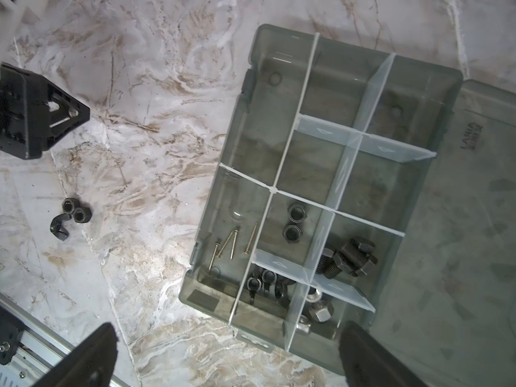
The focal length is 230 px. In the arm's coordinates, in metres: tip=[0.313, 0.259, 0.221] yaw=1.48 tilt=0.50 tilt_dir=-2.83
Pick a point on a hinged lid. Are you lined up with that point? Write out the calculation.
Hinged lid: at (491, 213)
Spot straight below the gripper: (260, 245)
Error right in the image: about 0.247 m
Error up in the image: about 0.042 m
Image right, in the arm's axes = (cos(yaw), sin(yaw)) = (cos(1.48), sin(1.48)) = (0.091, 0.996)
Image up, in the arm's axes = (-sin(yaw), cos(yaw)) = (-0.996, 0.091)
Move = error right * image right + error up * image up = 0.247 * (0.091, 0.996) + 0.042 * (-0.996, 0.091) = (-0.019, 0.250) m
Target = tip + move = (0.313, 0.259) + (-0.019, 0.250) = (0.294, 0.509) m
Distance to move = sqrt((-0.019)^2 + 0.250^2) = 0.251 m
Lined up (within 0.02 m)? 0.251 >= 0.02, so no
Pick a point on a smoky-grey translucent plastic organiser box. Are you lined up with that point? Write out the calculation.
Smoky-grey translucent plastic organiser box: at (254, 145)
Spot straight below the gripper: (260, 245)
Error right in the image: about -0.008 m
Error up in the image: about 0.119 m
Image right, in the arm's axes = (cos(yaw), sin(yaw)) = (cos(1.48), sin(1.48)) = (0.091, 0.996)
Image up, in the arm's axes = (-sin(yaw), cos(yaw)) = (-0.996, 0.091)
Move = error right * image right + error up * image up = -0.008 * (0.091, 0.996) + 0.119 * (-0.996, 0.091) = (-0.119, 0.003) m
Target = tip + move = (0.313, 0.259) + (-0.119, 0.003) = (0.194, 0.262) m
Distance to move = sqrt((-0.119)^2 + 0.003^2) = 0.119 m
Lined up (within 0.02 m)? 0.119 >= 0.02, so no
